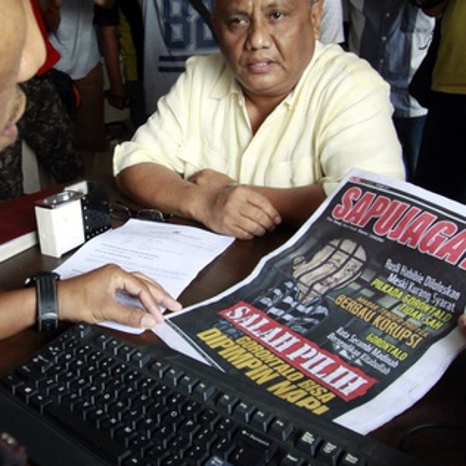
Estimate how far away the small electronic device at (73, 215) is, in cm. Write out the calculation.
Opposite edges: (37, 237), (108, 204)
Physical size ~ 13.3 cm
Apparent size = sqrt((108 - 37)**2 + (237 - 204)**2) = 78 px
Focal length ~ 580 px
Depth = focal length * physical size / apparent size = 580 * 13.3 / 78 = 98.9 cm
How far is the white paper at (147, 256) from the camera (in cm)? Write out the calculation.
Opposite edges: (54, 271), (232, 238)
Physical size ~ 30.0 cm
Apparent size = sqrt((232 - 54)**2 + (271 - 238)**2) = 181 px
Depth = focal length * physical size / apparent size = 580 * 30.0 / 181 = 96.1 cm
